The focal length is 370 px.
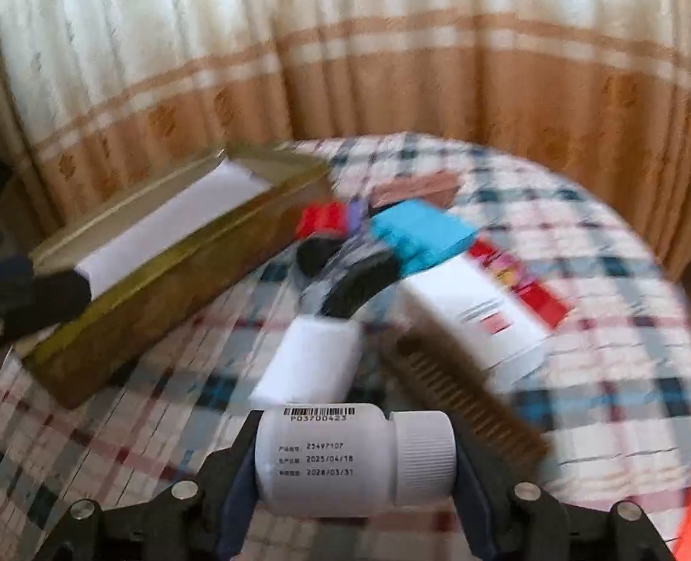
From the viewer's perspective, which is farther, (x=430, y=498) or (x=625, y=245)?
(x=625, y=245)

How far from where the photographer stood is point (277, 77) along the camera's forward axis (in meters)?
0.589

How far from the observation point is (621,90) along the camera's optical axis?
0.491 meters

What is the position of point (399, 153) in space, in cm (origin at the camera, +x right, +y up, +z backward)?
(6.2, 14.9, -40.6)

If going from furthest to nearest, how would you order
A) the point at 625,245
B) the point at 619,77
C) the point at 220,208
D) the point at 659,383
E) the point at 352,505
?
1. the point at 619,77
2. the point at 220,208
3. the point at 625,245
4. the point at 659,383
5. the point at 352,505

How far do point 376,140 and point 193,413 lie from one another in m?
0.392

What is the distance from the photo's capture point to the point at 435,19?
1.457ft

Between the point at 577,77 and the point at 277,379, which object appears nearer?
the point at 277,379

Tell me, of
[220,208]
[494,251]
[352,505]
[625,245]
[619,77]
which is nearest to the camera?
[352,505]

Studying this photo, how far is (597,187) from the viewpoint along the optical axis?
0.628 m

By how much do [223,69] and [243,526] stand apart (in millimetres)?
760

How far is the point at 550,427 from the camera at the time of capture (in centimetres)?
13.2

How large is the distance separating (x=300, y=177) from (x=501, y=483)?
0.253 metres

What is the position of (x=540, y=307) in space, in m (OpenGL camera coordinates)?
(0.096, -0.011, -0.162)

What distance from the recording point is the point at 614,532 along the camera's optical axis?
0.153 feet

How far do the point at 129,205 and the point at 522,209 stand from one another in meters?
0.391

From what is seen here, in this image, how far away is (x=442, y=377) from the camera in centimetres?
15.7

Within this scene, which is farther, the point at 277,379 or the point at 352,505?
the point at 277,379

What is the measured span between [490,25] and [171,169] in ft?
1.717

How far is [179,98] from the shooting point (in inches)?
27.51

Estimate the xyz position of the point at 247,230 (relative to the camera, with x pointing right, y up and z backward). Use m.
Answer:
(-0.070, 0.036, -0.254)

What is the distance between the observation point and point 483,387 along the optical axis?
0.472 feet

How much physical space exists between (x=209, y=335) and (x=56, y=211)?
3.622 feet
